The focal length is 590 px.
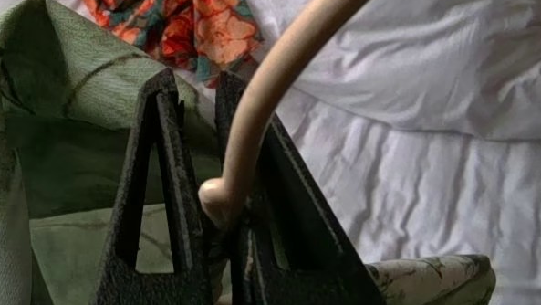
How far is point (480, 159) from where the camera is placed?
3.400 ft

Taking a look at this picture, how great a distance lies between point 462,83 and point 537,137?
0.666ft

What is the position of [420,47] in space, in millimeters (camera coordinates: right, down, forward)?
(220, -160, 942)

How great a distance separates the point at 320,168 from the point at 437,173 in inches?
7.48

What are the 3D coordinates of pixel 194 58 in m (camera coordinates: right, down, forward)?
(-0.124, -0.150, 0.934)

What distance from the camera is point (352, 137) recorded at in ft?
3.267

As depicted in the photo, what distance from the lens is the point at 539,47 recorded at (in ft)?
3.296

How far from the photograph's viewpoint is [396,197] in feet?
3.112

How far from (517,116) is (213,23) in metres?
0.512

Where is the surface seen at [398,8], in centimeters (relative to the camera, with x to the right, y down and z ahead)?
(18.5, -21.7, 92.1)

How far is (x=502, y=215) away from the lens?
0.983 metres

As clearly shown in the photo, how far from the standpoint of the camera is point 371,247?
0.887 meters

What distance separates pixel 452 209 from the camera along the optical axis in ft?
3.157

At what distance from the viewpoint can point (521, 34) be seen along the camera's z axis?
3.183ft

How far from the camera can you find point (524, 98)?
3.326ft

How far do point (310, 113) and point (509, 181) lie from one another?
329 millimetres
